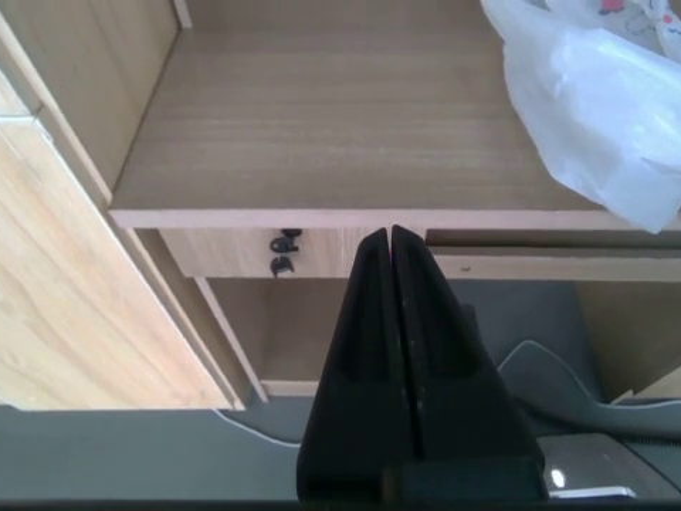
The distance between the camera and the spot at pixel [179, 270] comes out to 612 millimetres.
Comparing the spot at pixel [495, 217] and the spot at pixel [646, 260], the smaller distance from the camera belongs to the spot at pixel [495, 217].
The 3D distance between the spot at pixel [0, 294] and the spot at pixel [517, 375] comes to 1023 millimetres.
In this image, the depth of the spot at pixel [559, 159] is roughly 411 millimetres.
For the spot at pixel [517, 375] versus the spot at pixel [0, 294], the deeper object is the spot at pixel [517, 375].
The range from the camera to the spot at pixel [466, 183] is 474 millimetres.
